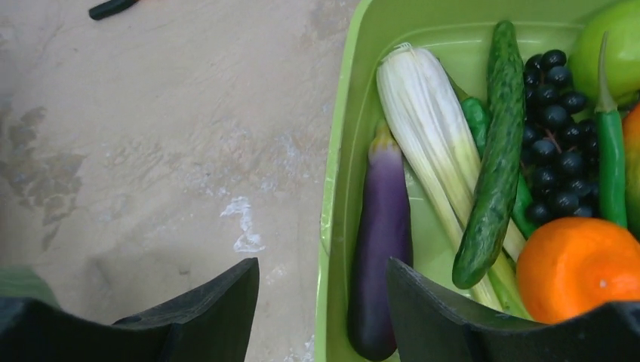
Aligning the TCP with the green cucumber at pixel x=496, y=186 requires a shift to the right.
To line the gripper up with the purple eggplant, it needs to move 4.9 centimetres right.
